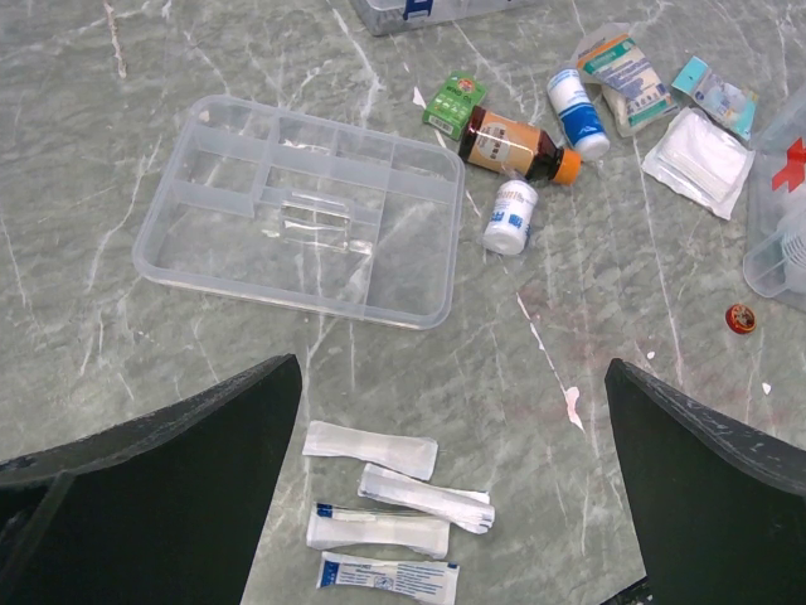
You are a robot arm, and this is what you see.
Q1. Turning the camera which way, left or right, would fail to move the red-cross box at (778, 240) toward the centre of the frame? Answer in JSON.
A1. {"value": "left"}

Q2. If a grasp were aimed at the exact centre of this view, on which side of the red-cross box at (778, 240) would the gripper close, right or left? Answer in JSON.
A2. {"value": "left"}

